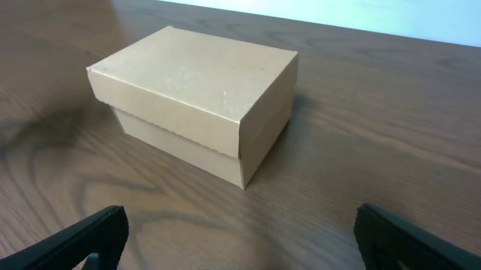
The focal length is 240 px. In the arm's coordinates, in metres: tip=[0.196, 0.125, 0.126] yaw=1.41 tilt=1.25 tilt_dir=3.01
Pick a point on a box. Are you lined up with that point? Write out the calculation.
Box: pixel (196, 88)
Where the gripper would land if lowered straight down: below the picture
Offset right in the picture ≈ -0.042 m
Offset up in the picture ≈ 0.146 m
Picture right, in the arm's axes = (cos(yaw), sin(yaw)) = (cos(1.41), sin(1.41)) = (0.160, 0.987)
Picture up, in the arm's axes = (-sin(yaw), cos(yaw)) = (-0.987, 0.160)
Move = offset right × picture right + offset up × picture up = -0.042 × (0.160, 0.987) + 0.146 × (-0.987, 0.160) = (-0.151, -0.018) m
Goal = tip + move = (0.196, 0.125) + (-0.151, -0.018) = (0.045, 0.107) m
Distance to move = √((-0.151)² + (-0.018)²) = 0.152 m
Lined up (within 0.02 m)? 0.152 ≥ 0.02, so no
